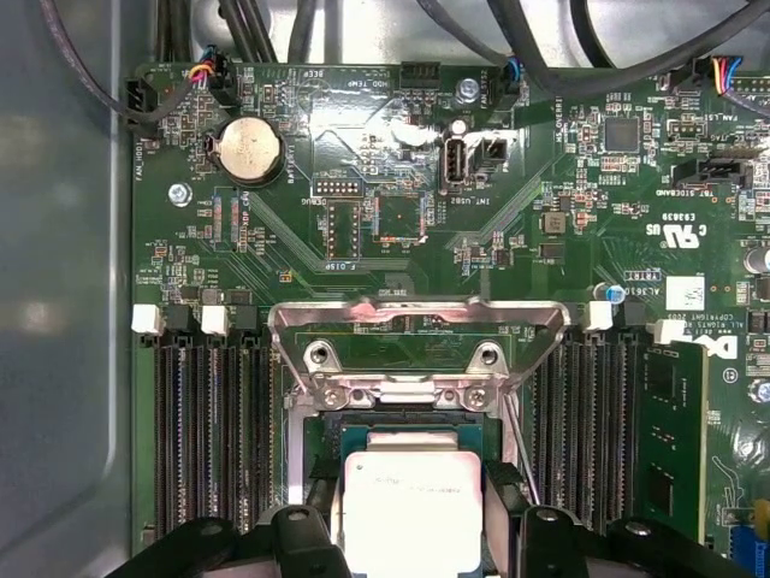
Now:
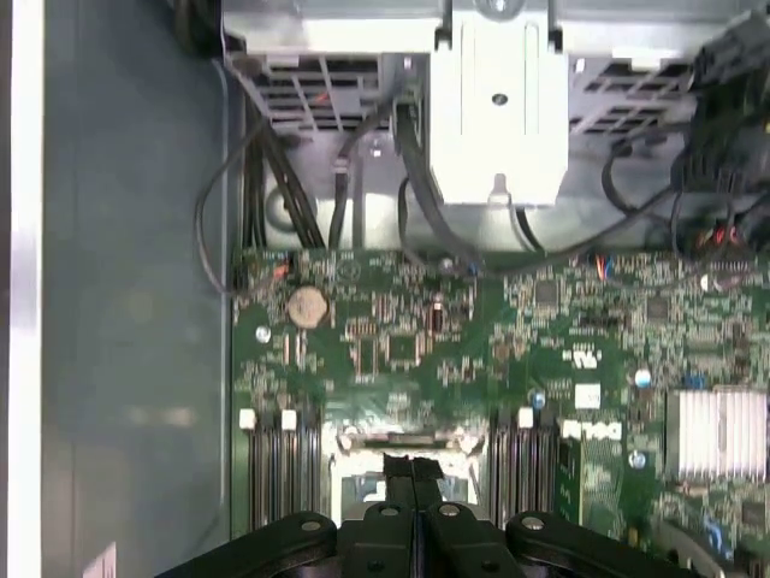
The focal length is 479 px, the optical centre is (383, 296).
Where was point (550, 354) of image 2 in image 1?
[628, 228]
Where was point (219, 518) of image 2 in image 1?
[102, 484]
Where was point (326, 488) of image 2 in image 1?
[280, 434]
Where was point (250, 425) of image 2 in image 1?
[151, 330]
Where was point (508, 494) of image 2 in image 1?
[565, 439]
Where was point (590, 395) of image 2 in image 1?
[688, 292]
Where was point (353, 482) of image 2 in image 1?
[321, 426]
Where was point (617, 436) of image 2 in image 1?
[731, 355]
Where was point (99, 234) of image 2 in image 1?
out of view
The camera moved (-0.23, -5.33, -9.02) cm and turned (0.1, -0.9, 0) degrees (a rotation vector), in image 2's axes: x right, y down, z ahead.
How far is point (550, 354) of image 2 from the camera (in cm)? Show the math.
Match in image 1: (628, 228)
Lens distortion: small
With the camera's turn undone = (628, 228) rotated by (-0.1, 0.9, 0) degrees = (638, 228)
Shift in y = 228 − 354 = -126 px
Pixels from centre = 228 − 296 = -68 px
Depth = (focal length × move down − pixels from centre × move ahead) / shift = (479 × (-5.33) − (-68) × (-9.02)) / (-126) = (-2553.07 − 613.36) / (-126) = -3166.43 / (-126) = 25.1 cm
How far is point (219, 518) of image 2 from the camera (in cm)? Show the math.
Match in image 1: (102, 484)
Lens distortion: small
With the camera's turn undone = (102, 484) rotated by (-0.1, 0.9, 0) degrees = (112, 483)
Shift in x = 112 − 219 = -107 px
Pixels from centre = 112 − 383 = -271 px
Depth = (focal length × move right − pixels from centre × move ahead) / shift = (479 × (-0.23) − (-271) × (-9.02)) / (-107) = (-110.17 − 2444.42) / (-107) = -2554.59 / (-107) = 23.9 cm
